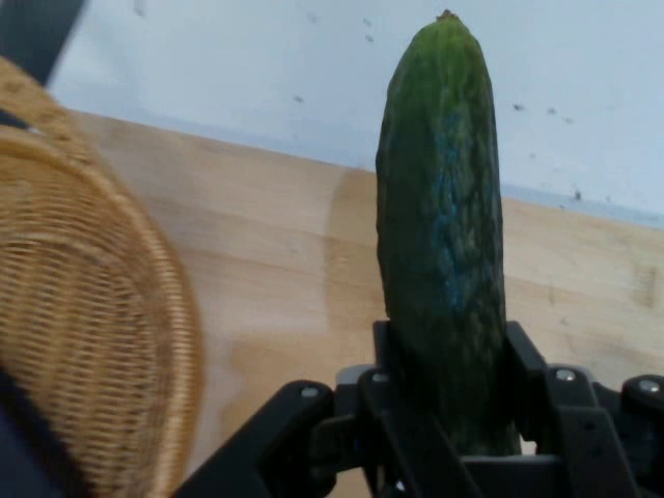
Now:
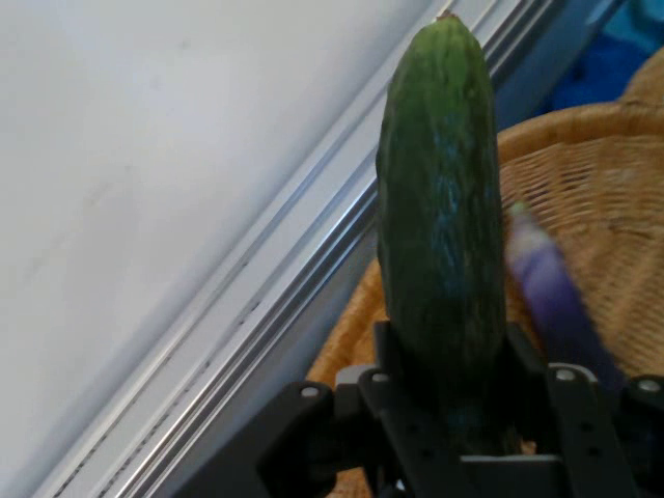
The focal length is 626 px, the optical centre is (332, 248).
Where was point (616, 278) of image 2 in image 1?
[9, 293]
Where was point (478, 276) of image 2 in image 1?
moved
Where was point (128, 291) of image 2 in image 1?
out of view
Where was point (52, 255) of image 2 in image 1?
out of view
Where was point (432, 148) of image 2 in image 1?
moved
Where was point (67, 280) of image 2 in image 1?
out of view
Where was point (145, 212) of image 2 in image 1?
out of view
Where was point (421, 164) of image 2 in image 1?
moved
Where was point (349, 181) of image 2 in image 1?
out of view
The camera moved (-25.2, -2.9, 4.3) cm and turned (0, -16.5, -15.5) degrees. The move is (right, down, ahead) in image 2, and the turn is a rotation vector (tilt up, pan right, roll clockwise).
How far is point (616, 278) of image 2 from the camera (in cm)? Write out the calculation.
Same point in image 1: (9, 293)
Lens distortion: small
With the camera's turn undone = (9, 293) rotated by (0, 16.5, 15.5) degrees = (211, 232)
Disparity in x = 211 - 616 = -405 px
Pixels from centre = 211 - 332 = -121 px
Depth = (focal length × move right - pixels from centre × move ahead) / disparity = (626 × (-25.2) - (-121) × 4.3) / (-405) = (-15775.2 - (-520.3)) / (-405) = -15254.9 / (-405) = 37.7 cm
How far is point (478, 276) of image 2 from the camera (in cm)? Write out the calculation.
Same point in image 1: it moved, so can't triangulate
Depth by eye ≈ 14.3 cm
